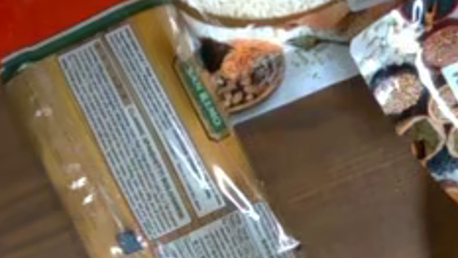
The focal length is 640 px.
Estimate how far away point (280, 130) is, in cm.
27.5
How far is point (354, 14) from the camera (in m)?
0.25
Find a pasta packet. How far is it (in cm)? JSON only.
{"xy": [179, 223], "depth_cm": 23.5}
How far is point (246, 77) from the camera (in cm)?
26.0
